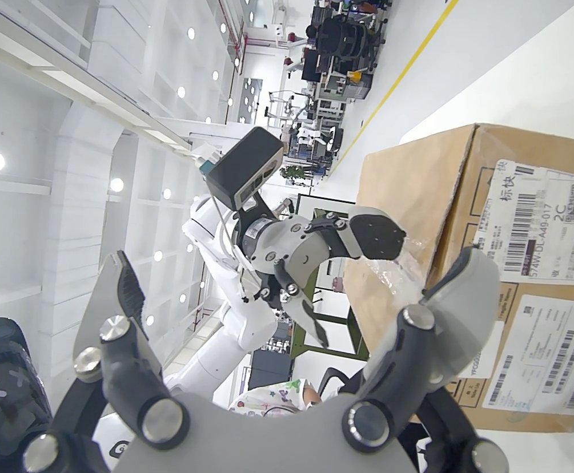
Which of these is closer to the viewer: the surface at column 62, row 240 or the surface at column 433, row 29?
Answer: the surface at column 433, row 29
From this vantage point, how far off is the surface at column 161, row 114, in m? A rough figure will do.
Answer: about 5.5 m
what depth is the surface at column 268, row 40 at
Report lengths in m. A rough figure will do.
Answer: about 6.5 m
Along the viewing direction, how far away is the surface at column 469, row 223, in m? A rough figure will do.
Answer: about 0.2 m
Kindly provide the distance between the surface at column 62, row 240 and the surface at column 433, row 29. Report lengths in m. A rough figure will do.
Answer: about 5.5 m
